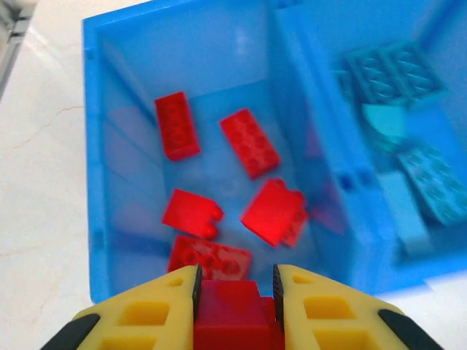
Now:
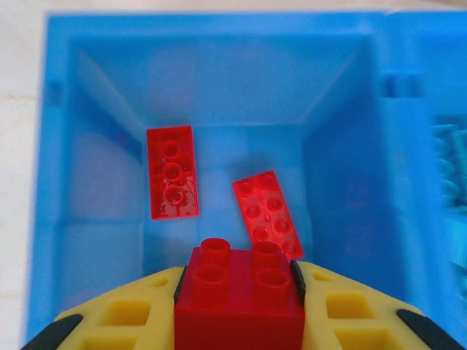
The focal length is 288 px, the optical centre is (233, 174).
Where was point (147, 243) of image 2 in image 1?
[167, 180]
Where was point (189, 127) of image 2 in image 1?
[183, 93]
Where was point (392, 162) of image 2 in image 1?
[290, 45]
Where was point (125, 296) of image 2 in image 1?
on the gripper
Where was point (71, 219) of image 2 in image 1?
[109, 119]
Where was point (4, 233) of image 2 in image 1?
[70, 194]
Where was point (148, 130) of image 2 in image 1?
[155, 100]
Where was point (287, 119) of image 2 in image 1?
[252, 75]
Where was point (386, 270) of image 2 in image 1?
[305, 111]
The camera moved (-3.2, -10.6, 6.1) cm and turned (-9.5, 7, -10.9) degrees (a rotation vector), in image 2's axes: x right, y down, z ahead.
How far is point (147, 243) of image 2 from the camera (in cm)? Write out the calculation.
In image 1: (167, 180)
Lens distortion: small
Corrected for the turn = (167, 180) rotated by (9.5, -7, 10.9) degrees = (132, 115)
Disparity in y = 115 - 243 = -128 px
Pixels from centre = 115 - 174 = -59 px
Depth = (focal length * move down - pixels from centre * move ahead) / disparity = (288 * (-10.6) - (-59) * 6.1) / (-128) = (-3052.8 - (-359.9)) / (-128) = -2692.9 / (-128) = 21.0 cm
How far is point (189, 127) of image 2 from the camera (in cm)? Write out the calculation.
In image 1: (183, 93)
Lens distortion: small
Corrected for the turn = (183, 93) rotated by (9.5, -7, 10.9) degrees = (164, 23)
Disparity in y = 23 - 127 = -104 px
Pixels from centre = 23 - 174 = -151 px
Depth = (focal length * move down - pixels from centre * move ahead) / disparity = (288 * (-10.6) - (-151) * 6.1) / (-104) = (-3052.8 - (-921.1)) / (-104) = -2131.7 / (-104) = 20.5 cm
